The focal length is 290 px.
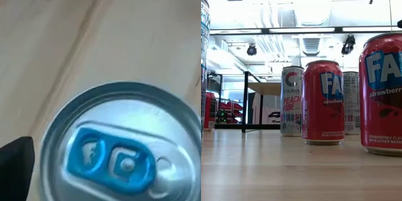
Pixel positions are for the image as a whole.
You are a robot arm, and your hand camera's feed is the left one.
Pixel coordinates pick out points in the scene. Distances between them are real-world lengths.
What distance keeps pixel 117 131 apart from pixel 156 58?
0.532ft

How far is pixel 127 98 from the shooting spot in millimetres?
92

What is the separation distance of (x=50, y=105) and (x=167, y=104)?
0.499 feet

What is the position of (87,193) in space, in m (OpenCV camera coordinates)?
(-0.004, 0.027, 0.085)

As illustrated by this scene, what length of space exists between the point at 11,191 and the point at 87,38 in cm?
18.1

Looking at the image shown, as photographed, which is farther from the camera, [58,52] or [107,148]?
[58,52]

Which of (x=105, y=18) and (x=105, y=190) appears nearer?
(x=105, y=190)

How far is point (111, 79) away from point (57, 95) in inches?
1.77

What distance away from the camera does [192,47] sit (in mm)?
242

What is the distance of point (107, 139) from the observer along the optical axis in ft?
0.288

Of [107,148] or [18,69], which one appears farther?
[18,69]

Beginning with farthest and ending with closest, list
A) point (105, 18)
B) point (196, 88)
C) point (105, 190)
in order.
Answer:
point (105, 18), point (196, 88), point (105, 190)

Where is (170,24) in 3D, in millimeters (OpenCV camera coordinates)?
(60, -65, 250)

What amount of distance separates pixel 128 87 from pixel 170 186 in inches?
1.26

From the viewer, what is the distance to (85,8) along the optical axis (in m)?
0.257

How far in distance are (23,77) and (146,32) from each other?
0.358ft

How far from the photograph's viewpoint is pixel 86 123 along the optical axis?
0.091m

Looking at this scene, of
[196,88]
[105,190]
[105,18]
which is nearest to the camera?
[105,190]

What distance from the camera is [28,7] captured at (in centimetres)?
25.9

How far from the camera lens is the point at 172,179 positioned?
8.5 cm

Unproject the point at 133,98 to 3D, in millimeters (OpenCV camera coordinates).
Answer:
(11, -1, 92)

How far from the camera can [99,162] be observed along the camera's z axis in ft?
0.281

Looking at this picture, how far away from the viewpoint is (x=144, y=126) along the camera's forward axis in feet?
0.295
